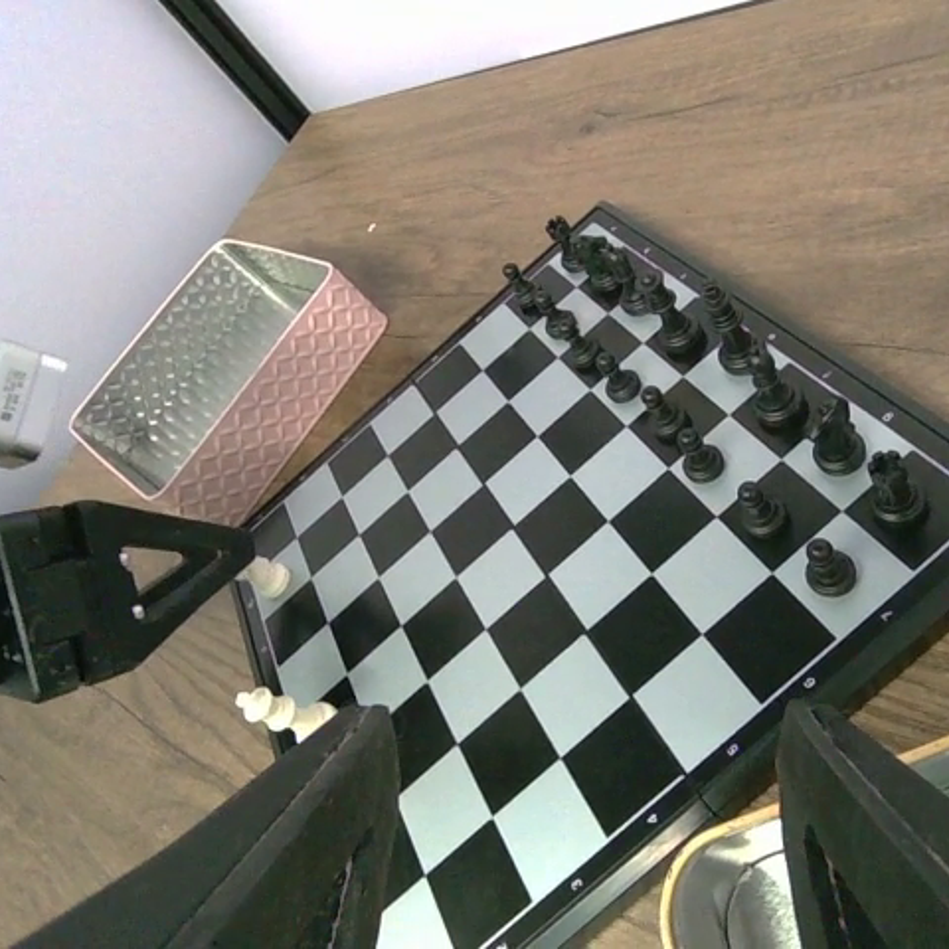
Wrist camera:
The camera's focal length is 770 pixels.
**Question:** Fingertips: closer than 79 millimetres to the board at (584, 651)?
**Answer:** no

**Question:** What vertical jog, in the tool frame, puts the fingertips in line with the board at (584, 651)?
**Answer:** down by 106 millimetres

